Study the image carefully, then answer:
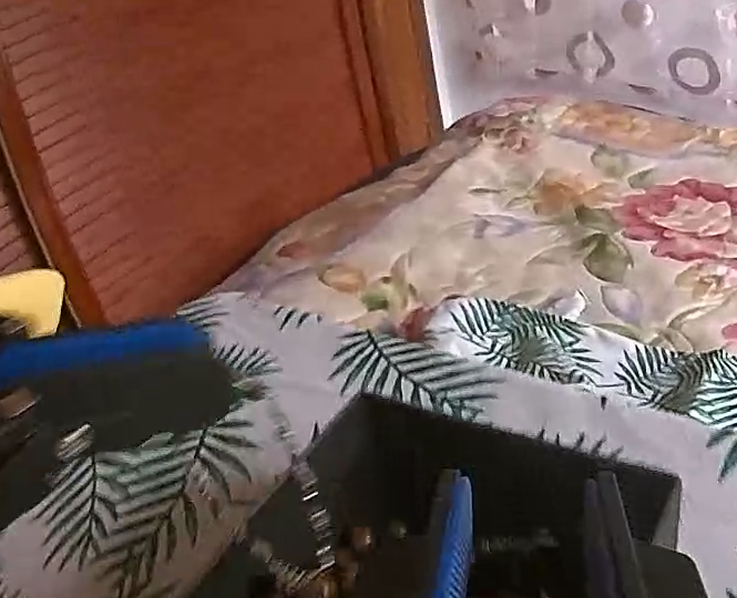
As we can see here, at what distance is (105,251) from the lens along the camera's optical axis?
0.958 m

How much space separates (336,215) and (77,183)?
0.424m

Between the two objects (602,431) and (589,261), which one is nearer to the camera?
(602,431)

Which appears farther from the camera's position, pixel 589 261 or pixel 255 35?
pixel 255 35

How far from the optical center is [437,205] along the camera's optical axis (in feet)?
3.521

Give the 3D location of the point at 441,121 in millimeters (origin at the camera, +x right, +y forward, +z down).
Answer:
(245, 2377, -634)

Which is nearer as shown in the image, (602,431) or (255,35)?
(602,431)

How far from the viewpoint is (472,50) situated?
7.151ft

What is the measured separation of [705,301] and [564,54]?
57.21 inches

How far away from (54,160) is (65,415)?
0.856m

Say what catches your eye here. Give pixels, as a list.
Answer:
- chain (319,526)

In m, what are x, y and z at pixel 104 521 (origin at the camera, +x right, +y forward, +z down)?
(-0.142, 0.323, 0.110)

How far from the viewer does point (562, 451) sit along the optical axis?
0.686 ft

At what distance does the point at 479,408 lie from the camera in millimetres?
319

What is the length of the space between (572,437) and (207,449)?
0.186 meters

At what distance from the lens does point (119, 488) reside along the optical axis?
341mm

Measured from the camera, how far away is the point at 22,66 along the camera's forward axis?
790mm

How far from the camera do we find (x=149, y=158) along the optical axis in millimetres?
989
